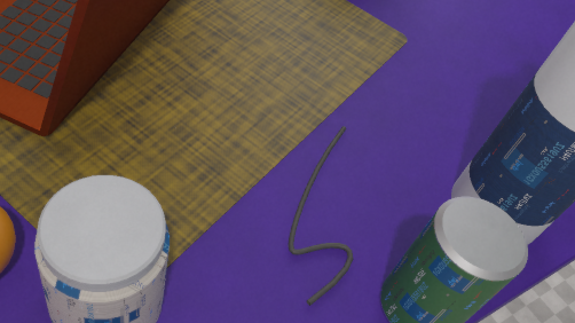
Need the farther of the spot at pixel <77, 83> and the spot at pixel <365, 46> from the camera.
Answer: the spot at pixel <365, 46>
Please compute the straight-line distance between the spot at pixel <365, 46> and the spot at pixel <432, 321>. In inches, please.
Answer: 14.1 inches
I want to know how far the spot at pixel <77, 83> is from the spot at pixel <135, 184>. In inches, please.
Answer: 6.7 inches
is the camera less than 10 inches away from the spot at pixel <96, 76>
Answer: no
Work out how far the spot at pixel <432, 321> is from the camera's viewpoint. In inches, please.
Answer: 18.4 inches
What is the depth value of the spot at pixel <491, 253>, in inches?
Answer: 16.5 inches
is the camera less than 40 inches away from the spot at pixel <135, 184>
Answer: yes
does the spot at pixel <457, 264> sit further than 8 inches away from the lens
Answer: yes
